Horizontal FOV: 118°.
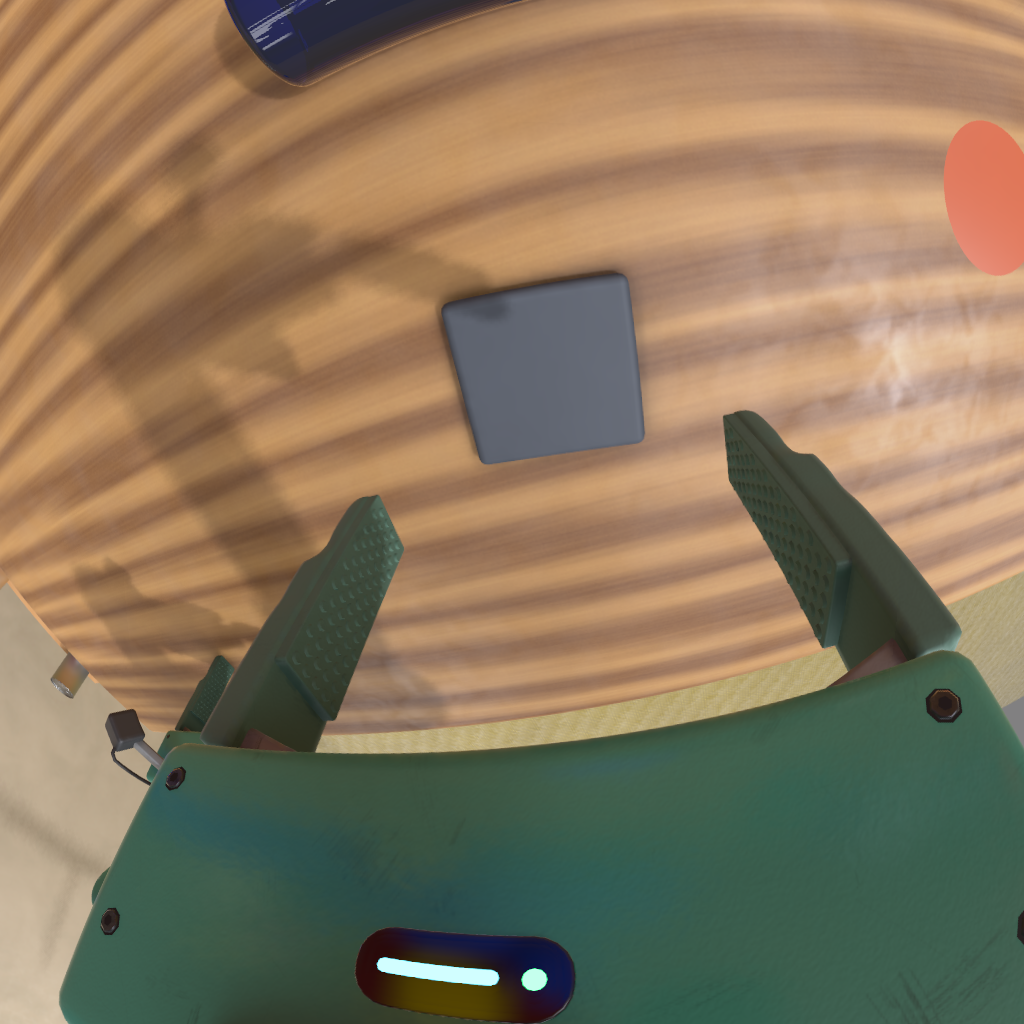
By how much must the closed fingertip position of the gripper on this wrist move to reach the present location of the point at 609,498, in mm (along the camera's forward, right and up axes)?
(144, 46, 1)

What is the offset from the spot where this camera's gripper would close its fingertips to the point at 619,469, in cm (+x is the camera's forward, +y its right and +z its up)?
(13.3, 5.0, 1.7)

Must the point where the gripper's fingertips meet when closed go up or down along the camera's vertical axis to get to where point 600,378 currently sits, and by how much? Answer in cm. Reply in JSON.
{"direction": "up", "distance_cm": 5.9}

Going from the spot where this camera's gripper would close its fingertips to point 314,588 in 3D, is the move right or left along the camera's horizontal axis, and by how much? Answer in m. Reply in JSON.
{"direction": "left", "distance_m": 0.060}

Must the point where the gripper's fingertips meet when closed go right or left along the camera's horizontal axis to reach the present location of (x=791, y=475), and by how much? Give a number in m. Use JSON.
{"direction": "right", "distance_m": 0.047}

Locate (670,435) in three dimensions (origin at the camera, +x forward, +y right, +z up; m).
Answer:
(0.264, 0.088, 0.042)

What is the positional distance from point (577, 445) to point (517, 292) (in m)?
0.086

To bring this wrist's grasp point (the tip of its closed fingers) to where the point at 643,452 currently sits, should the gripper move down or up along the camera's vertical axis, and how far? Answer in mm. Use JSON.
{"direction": "up", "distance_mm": 26}

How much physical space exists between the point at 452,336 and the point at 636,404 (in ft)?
0.324

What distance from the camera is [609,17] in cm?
14.2

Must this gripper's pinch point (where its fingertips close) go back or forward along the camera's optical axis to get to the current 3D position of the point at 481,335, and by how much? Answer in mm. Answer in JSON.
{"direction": "forward", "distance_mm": 84}

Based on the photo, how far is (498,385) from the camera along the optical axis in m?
0.244

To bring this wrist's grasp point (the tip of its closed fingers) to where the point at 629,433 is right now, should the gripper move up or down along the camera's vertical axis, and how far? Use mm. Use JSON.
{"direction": "up", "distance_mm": 34}

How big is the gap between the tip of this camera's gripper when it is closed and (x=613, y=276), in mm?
127

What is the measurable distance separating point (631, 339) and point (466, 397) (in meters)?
0.088

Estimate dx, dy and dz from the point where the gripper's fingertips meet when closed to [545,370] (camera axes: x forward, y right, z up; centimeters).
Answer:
(9.3, 0.5, 6.2)

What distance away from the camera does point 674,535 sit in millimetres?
302

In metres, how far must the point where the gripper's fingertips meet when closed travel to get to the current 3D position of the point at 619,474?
0.144

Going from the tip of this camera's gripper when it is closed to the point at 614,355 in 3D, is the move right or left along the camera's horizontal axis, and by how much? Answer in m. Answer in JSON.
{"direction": "right", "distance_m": 0.038}

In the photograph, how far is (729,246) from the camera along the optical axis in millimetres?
203
